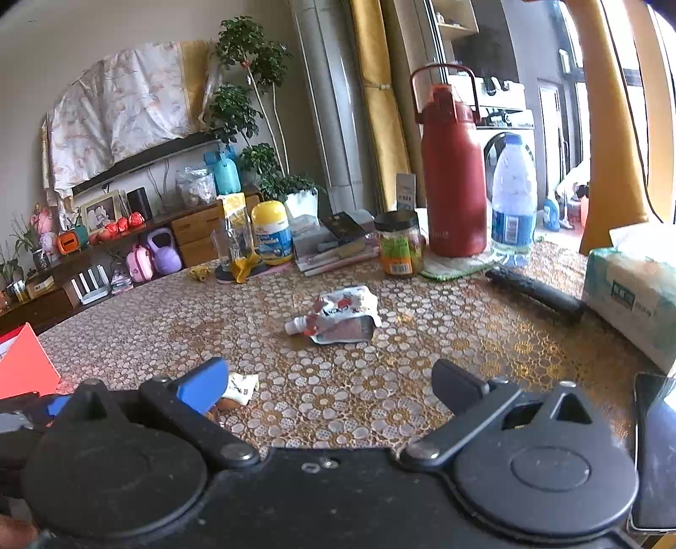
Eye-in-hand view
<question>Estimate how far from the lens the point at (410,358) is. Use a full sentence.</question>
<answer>In this image, the depth of the point at (410,358) is roughly 12 inches.</answer>
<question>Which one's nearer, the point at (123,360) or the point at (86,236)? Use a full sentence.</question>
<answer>Between the point at (123,360) and the point at (86,236), the lens is nearest to the point at (123,360).</answer>
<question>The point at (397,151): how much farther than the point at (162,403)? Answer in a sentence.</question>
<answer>The depth of the point at (397,151) minus the depth of the point at (162,403) comes out to 55 inches.</answer>
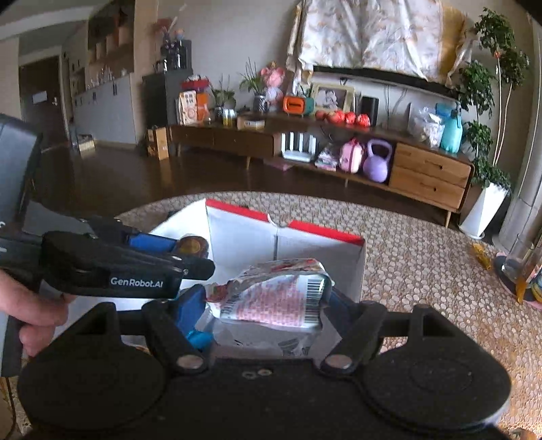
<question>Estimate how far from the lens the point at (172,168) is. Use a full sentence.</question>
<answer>In this image, the depth of the point at (172,168) is roughly 82 inches.</answer>
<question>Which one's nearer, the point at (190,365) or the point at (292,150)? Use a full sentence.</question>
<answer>Between the point at (190,365) and the point at (292,150), the lens is nearest to the point at (190,365).</answer>
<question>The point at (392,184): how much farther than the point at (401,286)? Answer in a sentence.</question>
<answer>The depth of the point at (392,184) minus the depth of the point at (401,286) comes out to 42 inches.</answer>
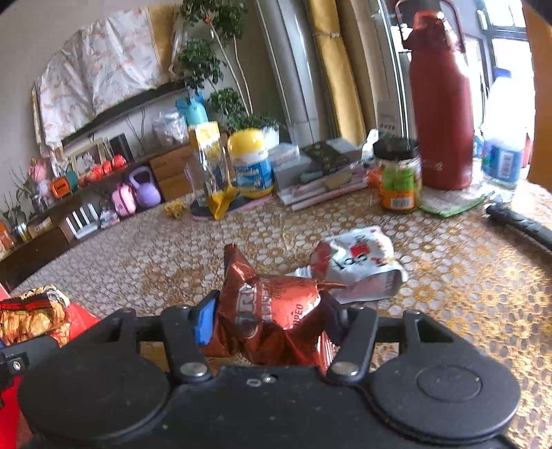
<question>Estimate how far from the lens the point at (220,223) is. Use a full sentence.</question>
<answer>In this image, the depth of the point at (220,223) is roughly 15 inches.</answer>
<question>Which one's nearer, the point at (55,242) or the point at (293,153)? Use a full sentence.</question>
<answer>Between the point at (55,242) and the point at (293,153), the lens is nearest to the point at (293,153).</answer>
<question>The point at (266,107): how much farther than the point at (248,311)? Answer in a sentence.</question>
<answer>The depth of the point at (266,107) minus the depth of the point at (248,311) comes out to 55 inches.</answer>
